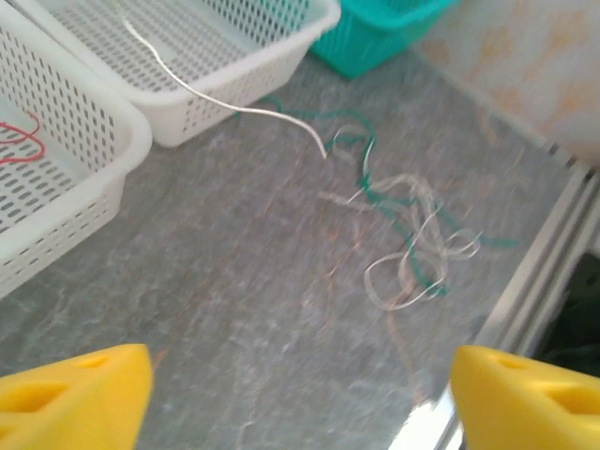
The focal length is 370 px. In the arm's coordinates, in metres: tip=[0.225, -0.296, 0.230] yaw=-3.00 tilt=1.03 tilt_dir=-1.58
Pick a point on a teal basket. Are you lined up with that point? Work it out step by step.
Teal basket: at (373, 30)
Where the gripper would land if lowered straight down: (235, 423)
Error right in the picture ≈ 0.115 m
Error up in the picture ≈ 0.385 m
Picture right, in the arm's axes = (cos(yaw), sin(yaw)) = (cos(-3.00), sin(-3.00)) = (-0.990, -0.141)
Picture up, in the arm's axes = (-sin(yaw), cos(yaw)) = (0.141, -0.990)
Move = error right × picture right + error up × picture up = 0.115 × (-0.990, -0.141) + 0.385 × (0.141, -0.990) = (-0.060, -0.397) m
Goal = tip + move = (0.225, -0.296) + (-0.060, -0.397) = (0.165, -0.693) m
Distance to move = √((-0.060)² + (-0.397)²) = 0.402 m
Lined up (within 0.02 m)? 0.402 ≥ 0.02, so no
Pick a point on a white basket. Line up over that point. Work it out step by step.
White basket: at (66, 93)
Where the gripper would land if lowered straight down: (235, 423)
Error right in the picture ≈ -0.161 m
Error up in the picture ≈ 0.229 m
Picture right, in the arm's axes = (cos(yaw), sin(yaw)) = (cos(-3.00), sin(-3.00)) = (-0.990, -0.141)
Picture up, in the arm's axes = (-sin(yaw), cos(yaw)) = (0.141, -0.990)
Move = error right × picture right + error up × picture up = -0.161 × (-0.990, -0.141) + 0.229 × (0.141, -0.990) = (0.192, -0.204) m
Goal = tip + move = (0.225, -0.296) + (0.192, -0.204) = (0.417, -0.500) m
Distance to move = √(0.192² + (-0.204)²) = 0.280 m
Lined up already (within 0.02 m)? 0.280 ≥ 0.02, so no
